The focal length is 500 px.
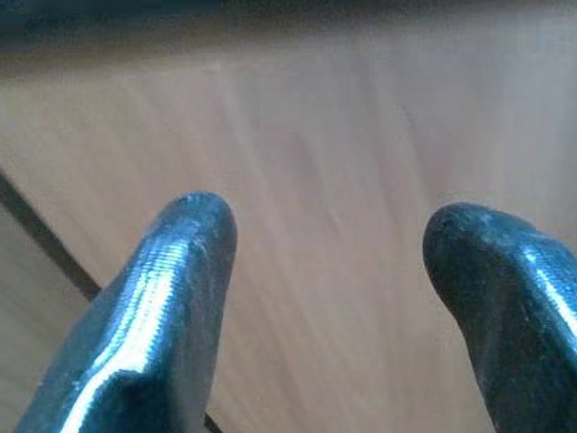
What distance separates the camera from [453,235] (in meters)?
0.090

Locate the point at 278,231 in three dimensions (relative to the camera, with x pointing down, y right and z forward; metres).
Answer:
(0.009, -0.007, 0.327)

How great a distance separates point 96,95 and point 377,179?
15.7cm

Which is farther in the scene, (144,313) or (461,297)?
(461,297)

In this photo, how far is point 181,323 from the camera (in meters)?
0.064

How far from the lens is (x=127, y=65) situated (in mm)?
238

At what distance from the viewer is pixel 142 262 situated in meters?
0.070

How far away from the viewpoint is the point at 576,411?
0.058m

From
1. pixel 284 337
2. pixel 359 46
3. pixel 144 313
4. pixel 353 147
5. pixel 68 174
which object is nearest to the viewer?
pixel 144 313

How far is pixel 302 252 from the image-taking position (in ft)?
1.115

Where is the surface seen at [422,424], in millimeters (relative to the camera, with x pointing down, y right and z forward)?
(233, 150, 558)

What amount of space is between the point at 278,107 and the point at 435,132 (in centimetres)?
8.0

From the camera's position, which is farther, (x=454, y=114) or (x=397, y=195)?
(x=397, y=195)

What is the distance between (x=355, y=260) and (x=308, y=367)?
189 mm

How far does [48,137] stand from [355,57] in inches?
7.53

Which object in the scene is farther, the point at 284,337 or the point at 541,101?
the point at 284,337

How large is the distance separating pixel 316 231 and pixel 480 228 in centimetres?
24.0

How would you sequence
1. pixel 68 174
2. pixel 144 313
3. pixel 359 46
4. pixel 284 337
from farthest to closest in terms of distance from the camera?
1. pixel 284 337
2. pixel 68 174
3. pixel 359 46
4. pixel 144 313

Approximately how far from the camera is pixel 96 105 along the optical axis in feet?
0.864

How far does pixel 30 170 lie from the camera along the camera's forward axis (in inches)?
12.87

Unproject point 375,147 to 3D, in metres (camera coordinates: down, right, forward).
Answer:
(-0.036, 0.046, 0.256)

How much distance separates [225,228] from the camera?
3.64 inches

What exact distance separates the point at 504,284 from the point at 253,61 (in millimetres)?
180
